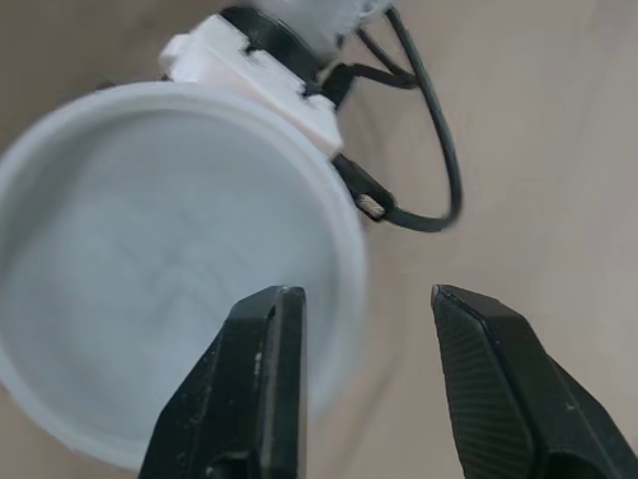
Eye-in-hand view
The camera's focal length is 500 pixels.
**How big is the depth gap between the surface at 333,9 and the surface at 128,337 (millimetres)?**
I'd say 91 millimeters.

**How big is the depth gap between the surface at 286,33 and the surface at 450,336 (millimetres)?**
I'd say 99 millimeters.

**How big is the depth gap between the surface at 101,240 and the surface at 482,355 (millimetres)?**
I'd say 36 millimeters.

